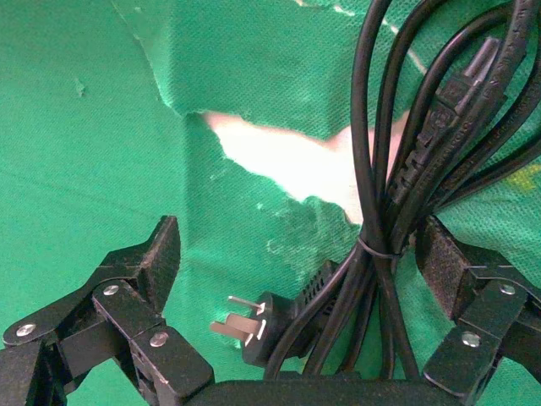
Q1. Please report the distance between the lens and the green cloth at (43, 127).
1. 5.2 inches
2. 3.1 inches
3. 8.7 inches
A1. 3.

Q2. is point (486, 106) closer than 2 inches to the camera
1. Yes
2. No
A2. 2.

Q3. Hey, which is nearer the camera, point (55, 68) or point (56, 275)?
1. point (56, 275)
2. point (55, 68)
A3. 2.

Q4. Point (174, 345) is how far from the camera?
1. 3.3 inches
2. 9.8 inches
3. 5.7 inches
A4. 1.

